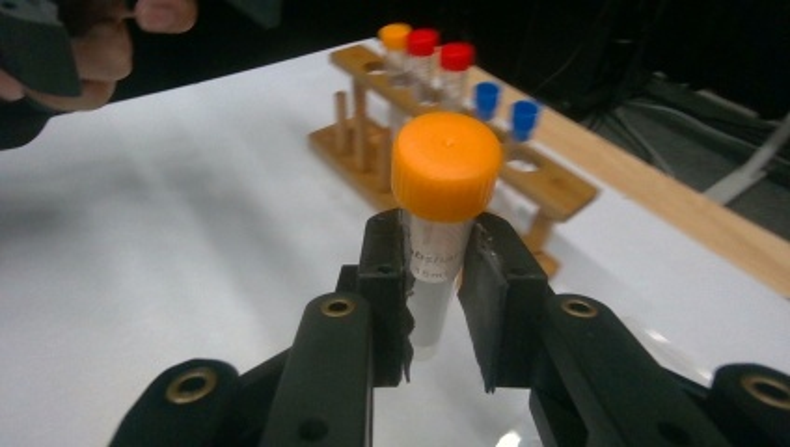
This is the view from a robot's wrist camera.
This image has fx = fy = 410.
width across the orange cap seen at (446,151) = 1.6 cm
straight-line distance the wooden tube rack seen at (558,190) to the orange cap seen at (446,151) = 19.1 cm
